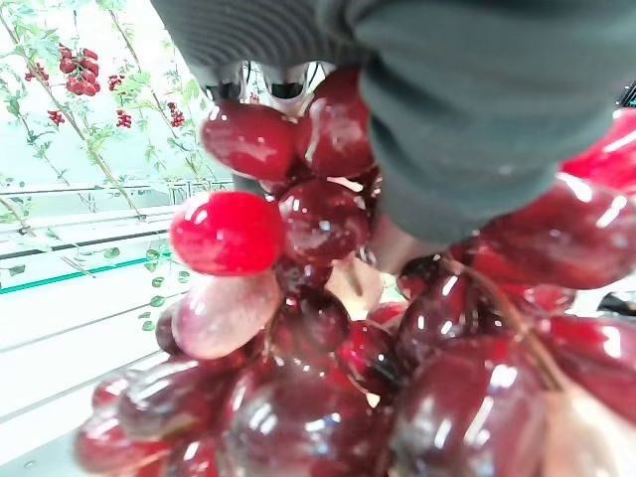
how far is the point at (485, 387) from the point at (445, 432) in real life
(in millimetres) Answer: about 13 millimetres
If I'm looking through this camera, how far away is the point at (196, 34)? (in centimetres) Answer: about 6.6 centimetres
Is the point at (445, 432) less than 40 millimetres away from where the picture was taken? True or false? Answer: false
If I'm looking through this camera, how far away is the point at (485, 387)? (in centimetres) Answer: about 6.7 centimetres
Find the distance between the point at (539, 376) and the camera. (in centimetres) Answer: about 6.7 centimetres
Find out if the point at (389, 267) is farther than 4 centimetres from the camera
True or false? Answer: true
